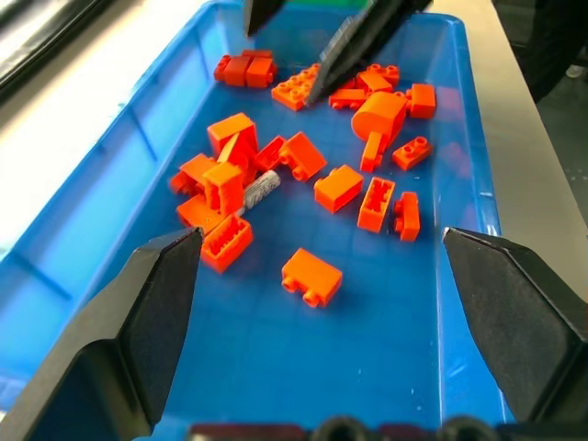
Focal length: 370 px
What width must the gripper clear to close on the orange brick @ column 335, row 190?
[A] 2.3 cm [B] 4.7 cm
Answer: [A]
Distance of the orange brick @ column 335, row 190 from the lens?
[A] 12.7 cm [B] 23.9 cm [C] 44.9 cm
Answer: [B]
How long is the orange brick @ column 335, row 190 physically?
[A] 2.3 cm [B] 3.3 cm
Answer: [B]
